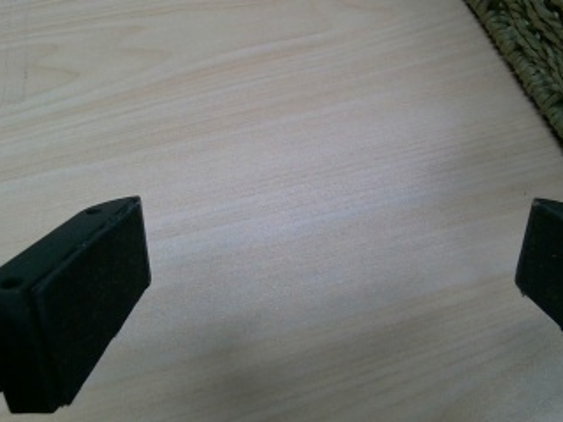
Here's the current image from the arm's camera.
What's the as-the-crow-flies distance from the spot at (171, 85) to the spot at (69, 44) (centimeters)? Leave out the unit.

5.9

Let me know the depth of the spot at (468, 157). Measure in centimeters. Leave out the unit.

14.0

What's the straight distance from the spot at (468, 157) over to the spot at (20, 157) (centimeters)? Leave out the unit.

17.6

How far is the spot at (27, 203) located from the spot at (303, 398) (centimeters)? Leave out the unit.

12.2

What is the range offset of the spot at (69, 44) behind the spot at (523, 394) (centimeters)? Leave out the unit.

8.0

